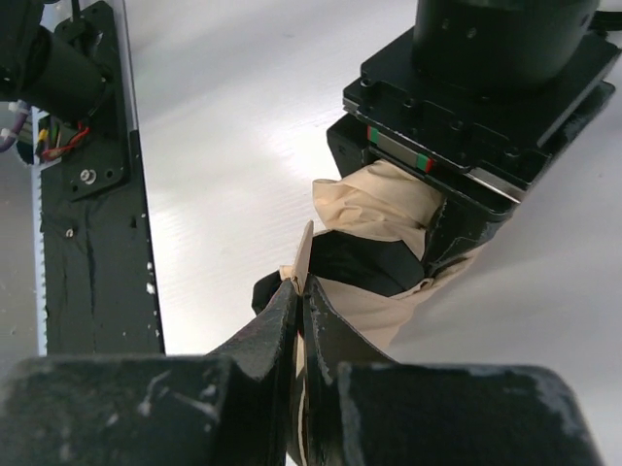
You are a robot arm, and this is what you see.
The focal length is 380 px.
Q1. Depth-wise, how much farther is the spot at (44, 198) than the spot at (465, 199)? Use a full sentence.
A1. The depth offset of the spot at (44, 198) relative to the spot at (465, 199) is 9.0 inches.

Q2. From the camera, how far is the spot at (546, 208)? Use a full sentence.
A2. The range from the camera to the spot at (546, 208) is 8.8 inches.

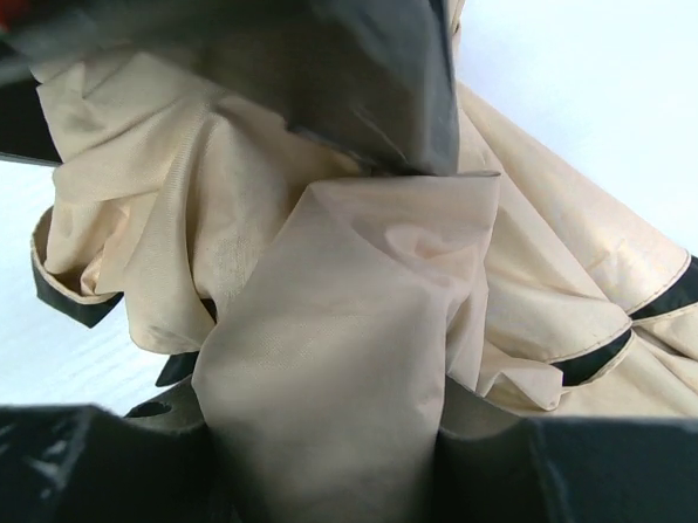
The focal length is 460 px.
Q3. Depth-wise, how much farther is the spot at (613, 284) than the spot at (109, 275)? Use a full sentence.
A3. The depth offset of the spot at (613, 284) relative to the spot at (109, 275) is 1.3 inches.

Q4. From the camera, how far is the spot at (628, 88)? Use a full sentence.
A4. The range from the camera to the spot at (628, 88) is 6.5 inches.

